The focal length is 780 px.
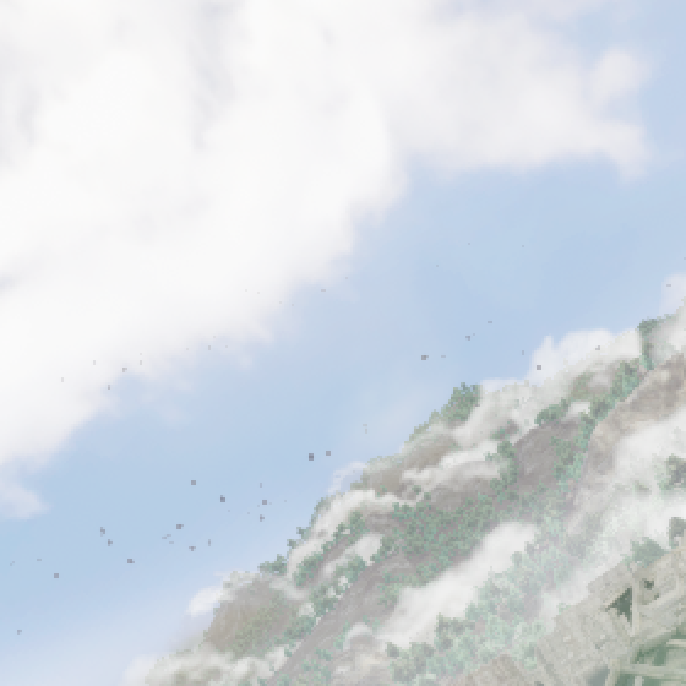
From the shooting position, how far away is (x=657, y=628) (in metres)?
31.7

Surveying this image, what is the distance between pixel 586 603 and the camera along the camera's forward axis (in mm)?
67727

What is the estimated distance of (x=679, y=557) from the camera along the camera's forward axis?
1397 inches

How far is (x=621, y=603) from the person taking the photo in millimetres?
39177
